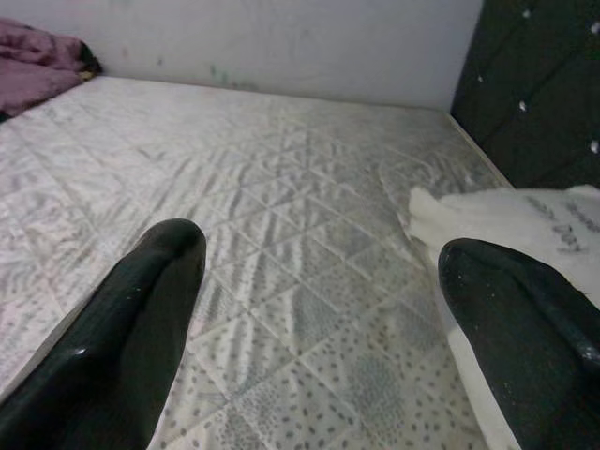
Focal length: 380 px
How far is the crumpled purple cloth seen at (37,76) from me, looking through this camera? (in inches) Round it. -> 45 inches.
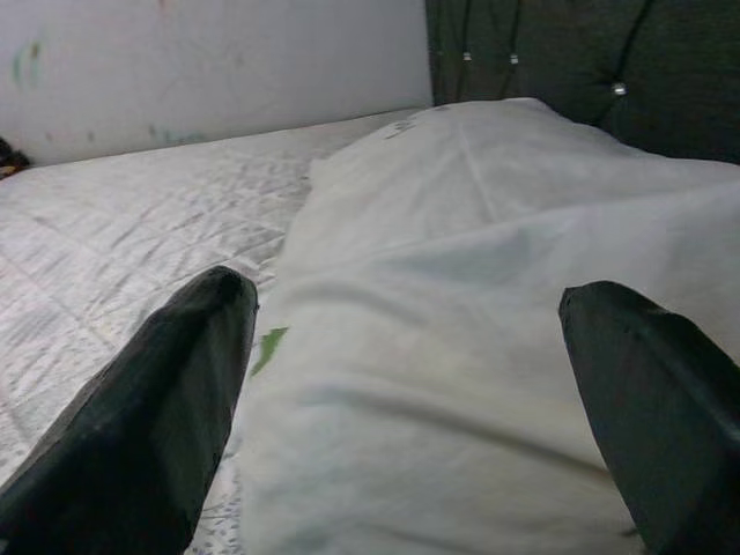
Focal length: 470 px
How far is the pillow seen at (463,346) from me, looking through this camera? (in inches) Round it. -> 8 inches.
